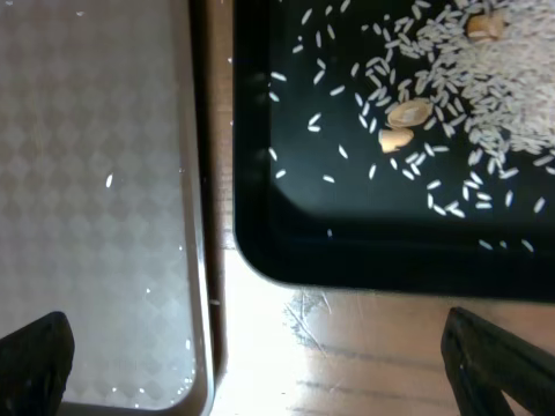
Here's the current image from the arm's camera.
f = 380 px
Work out how far the spot at x=10, y=41 is from the rice scraps seen at x=531, y=80. Use metres. Format: JSON
Answer: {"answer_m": 0.259}
The rice scraps seen at x=531, y=80 are how far from the camera (metres)? Format: JSON
Answer: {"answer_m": 0.171}
Depth to the spot at x=170, y=207, please. Use metres. Format: JSON
Answer: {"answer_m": 0.201}
Camera-to-spot at x=309, y=328 range (metres)? Format: JSON
Answer: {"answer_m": 0.211}
camera to the spot at x=23, y=269 distance pls
Use metres. Format: JSON
Answer: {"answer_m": 0.219}
From the camera, how far is the spot at x=10, y=41 (metres)? Format: JSON
Answer: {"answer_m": 0.192}
Need depth of the spot at x=46, y=96 from the camera. Use metres. Format: JSON
Answer: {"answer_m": 0.196}
please estimate depth for the spot at x=273, y=71
Use metres. Format: JSON
Answer: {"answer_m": 0.182}
